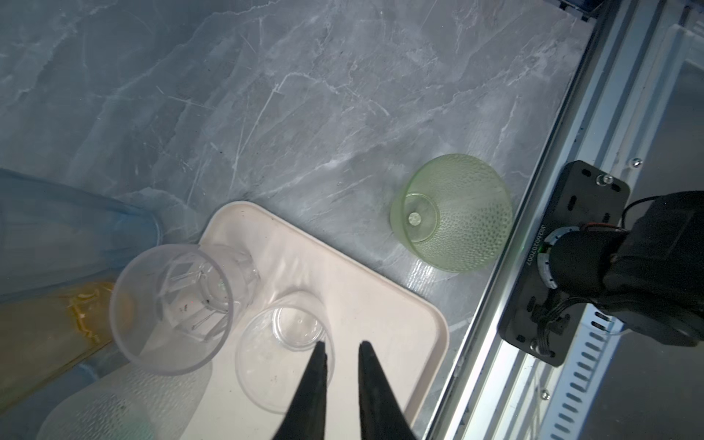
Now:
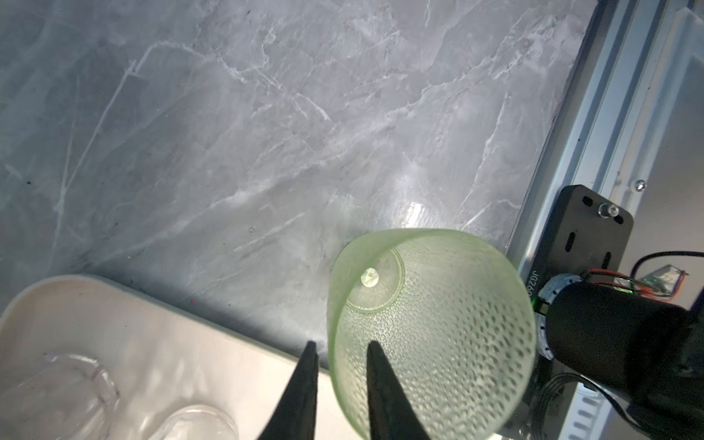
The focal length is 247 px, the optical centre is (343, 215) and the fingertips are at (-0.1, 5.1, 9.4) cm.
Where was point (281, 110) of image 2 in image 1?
[359, 110]
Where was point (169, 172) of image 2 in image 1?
[293, 147]
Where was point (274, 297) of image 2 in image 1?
[351, 228]
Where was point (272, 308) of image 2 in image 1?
[349, 235]
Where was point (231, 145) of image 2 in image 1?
[328, 132]
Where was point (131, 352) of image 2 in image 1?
[267, 253]
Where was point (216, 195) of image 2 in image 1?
[319, 162]
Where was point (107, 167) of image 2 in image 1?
[260, 144]
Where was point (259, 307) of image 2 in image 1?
[341, 234]
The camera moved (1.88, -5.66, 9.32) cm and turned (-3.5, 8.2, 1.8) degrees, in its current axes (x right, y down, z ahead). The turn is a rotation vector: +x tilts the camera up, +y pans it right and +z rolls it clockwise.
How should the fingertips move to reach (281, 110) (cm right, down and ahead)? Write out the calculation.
Same point in image 1: (359, 110)
Lens distortion: small
Without the rotation = (359, 110) rotated by (3.5, -8.2, -1.8) degrees = (320, 92)
Parallax in x = 320 - 281 = 39 px
Pixels from centre = 320 - 343 = -23 px
Depth = (focal length * move right - pixels from centre * move ahead) / parallax = (247 * 1.88 - (-23) * 9.32) / 39 = (464.36 - (-214.36)) / 39 = 678.72 / 39 = 17.4 cm
Right of the camera ≈ -4.3 cm
Down from the camera ≈ -6.9 cm
Offset = (right, down, depth) - fingertips = (-4.3, -6.9, 17.4) - (-0.1, 5.1, 9.4) = (-4.2, -12.0, 8.0) cm
Between the fingers? no
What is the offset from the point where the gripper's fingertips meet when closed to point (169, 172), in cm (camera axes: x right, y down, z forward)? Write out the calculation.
Same point in image 1: (293, 147)
Lens distortion: small
Without the rotation = (293, 147) rotated by (3.5, -8.2, -1.8) degrees = (251, 130)
Parallax in x = 251 - 169 = 82 px
Pixels from centre = 251 - 343 = -92 px
Depth = (focal length * move right - pixels from centre * move ahead) / parallax = (247 * 1.88 - (-92) * 9.32) / 82 = (464.36 - (-857.44)) / 82 = 1321.8 / 82 = 16.1 cm
Right of the camera ≈ -11.3 cm
Down from the camera ≈ -2.6 cm
Offset = (right, down, depth) - fingertips = (-11.3, -2.6, 16.1) - (-0.1, 5.1, 9.4) = (-11.2, -7.7, 6.7) cm
Between the fingers? no
